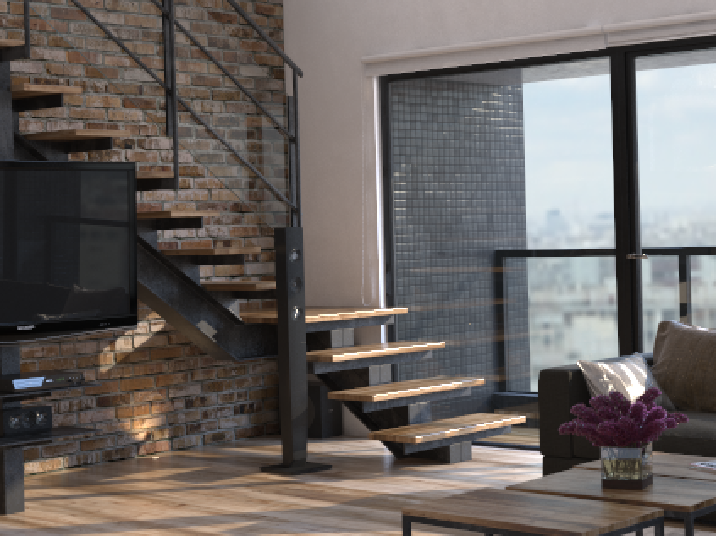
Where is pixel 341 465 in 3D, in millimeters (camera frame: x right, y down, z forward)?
(-83, 990, 7537)

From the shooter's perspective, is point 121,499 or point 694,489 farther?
point 121,499

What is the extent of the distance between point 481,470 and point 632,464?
266cm

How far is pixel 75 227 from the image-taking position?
6.59 metres

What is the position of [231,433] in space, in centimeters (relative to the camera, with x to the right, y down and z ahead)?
(-72, 94, 855)

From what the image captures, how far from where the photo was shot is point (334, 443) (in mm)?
8317

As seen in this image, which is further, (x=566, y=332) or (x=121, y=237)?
(x=566, y=332)

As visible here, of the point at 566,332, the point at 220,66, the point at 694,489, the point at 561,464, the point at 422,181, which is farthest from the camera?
the point at 422,181

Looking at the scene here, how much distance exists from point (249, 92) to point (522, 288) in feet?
5.79

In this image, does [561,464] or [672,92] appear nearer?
[561,464]

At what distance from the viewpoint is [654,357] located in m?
6.56

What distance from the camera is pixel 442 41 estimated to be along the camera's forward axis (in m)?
8.06

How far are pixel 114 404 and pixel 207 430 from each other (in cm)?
67

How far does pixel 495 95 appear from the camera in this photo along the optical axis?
7.91 m

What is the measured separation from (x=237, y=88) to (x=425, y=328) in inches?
72.7

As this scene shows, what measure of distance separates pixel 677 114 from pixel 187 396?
10.1 ft

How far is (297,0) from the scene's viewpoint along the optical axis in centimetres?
879

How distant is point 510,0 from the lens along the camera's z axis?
7.74m

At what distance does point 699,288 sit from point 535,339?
1001 mm

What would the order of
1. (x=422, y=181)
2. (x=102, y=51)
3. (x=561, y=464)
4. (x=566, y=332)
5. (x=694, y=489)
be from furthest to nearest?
(x=422, y=181) → (x=566, y=332) → (x=102, y=51) → (x=561, y=464) → (x=694, y=489)

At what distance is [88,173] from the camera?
664 cm

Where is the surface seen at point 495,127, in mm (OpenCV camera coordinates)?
(728, -745, 7924)

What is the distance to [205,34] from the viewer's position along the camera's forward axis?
7136 millimetres
